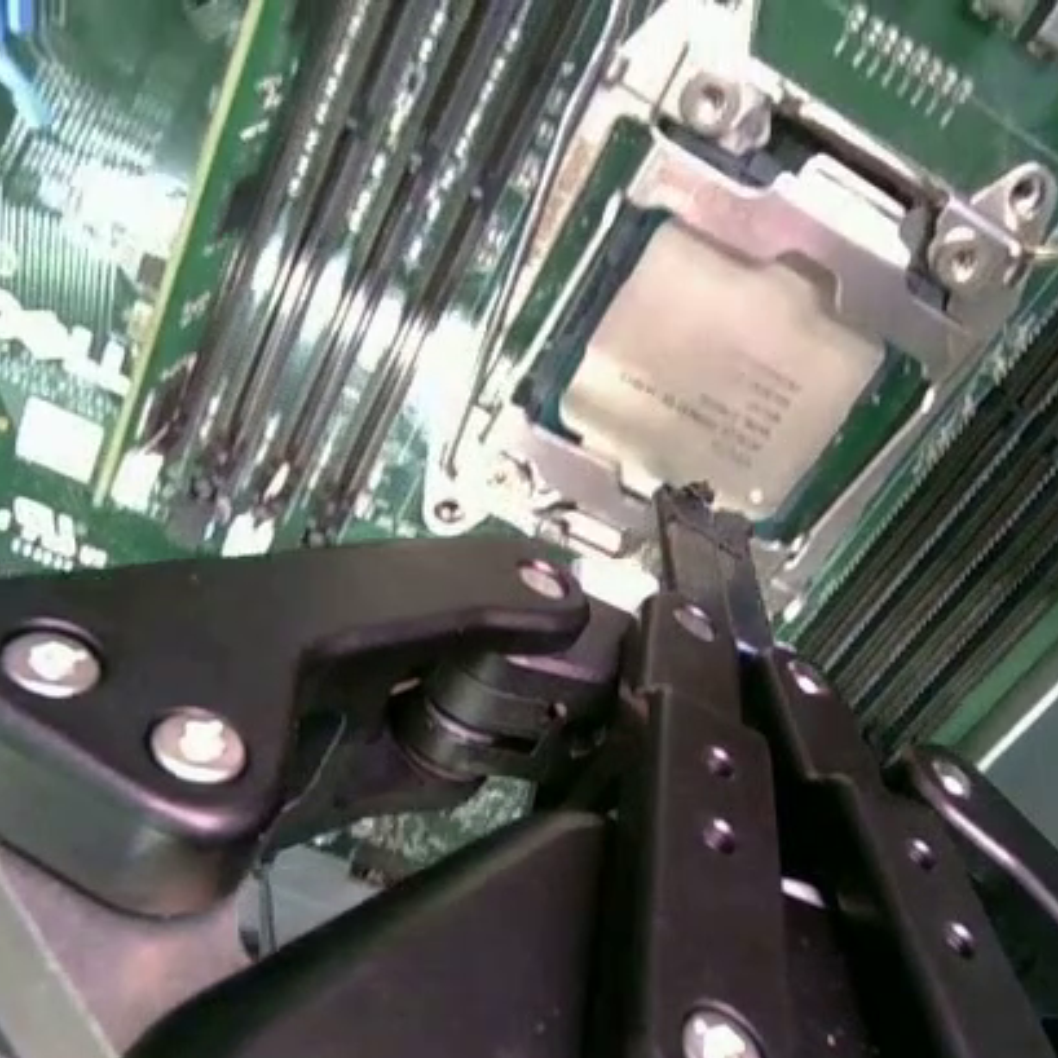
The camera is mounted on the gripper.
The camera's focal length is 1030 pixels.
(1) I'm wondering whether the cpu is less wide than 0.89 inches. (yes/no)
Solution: No
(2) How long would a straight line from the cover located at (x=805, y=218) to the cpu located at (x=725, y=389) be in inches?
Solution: 1.2 inches
